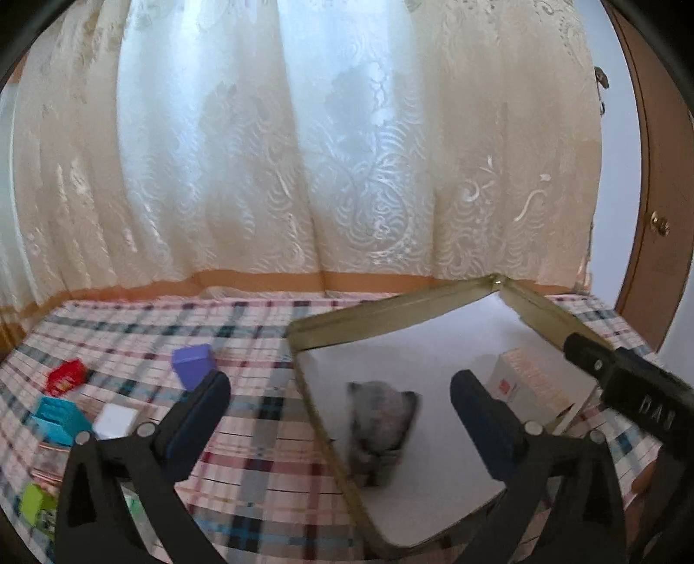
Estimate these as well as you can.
Input: I need to know which is nearer the camera, the purple block near x=193, y=365 or the surface at x=484, y=124.
Output: the purple block near x=193, y=365
Input: Give the depth of the gold-rimmed tray near x=369, y=311 relative to the camera.
Output: 25.9 centimeters
Input: Tell me the distance from the viewpoint to the surface at x=233, y=247.
Output: 34.4 centimeters
Input: How far into the scene is the surface at x=209, y=211, counting from the camera?
Output: 32.6 centimeters
